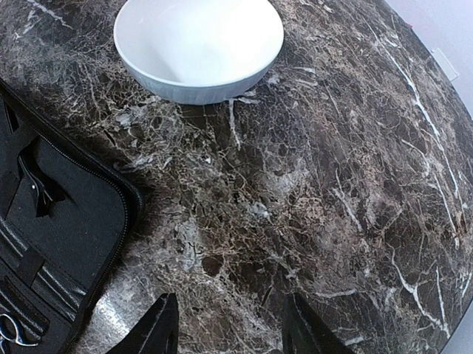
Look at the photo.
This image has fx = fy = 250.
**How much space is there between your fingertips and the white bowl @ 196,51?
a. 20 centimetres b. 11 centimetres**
a

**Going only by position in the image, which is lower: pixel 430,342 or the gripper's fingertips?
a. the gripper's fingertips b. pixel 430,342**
b

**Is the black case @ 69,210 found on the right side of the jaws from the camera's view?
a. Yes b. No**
b

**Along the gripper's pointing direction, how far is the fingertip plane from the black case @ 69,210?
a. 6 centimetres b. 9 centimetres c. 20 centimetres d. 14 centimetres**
a

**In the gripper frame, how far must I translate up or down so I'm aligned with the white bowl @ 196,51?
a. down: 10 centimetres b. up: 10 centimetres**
b

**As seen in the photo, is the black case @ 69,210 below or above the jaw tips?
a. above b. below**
a

